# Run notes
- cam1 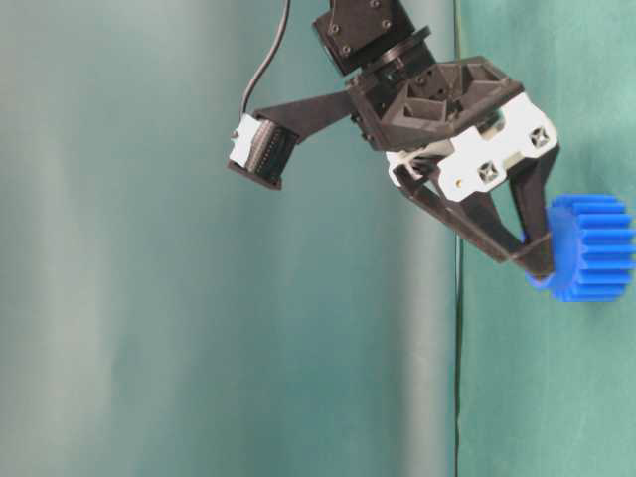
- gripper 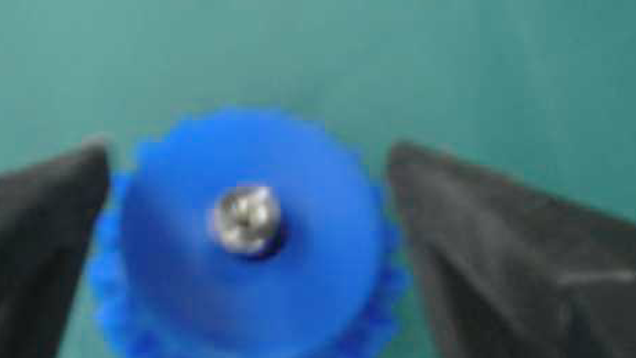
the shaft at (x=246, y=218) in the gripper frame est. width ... 13 mm
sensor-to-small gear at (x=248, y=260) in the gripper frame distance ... 164 mm
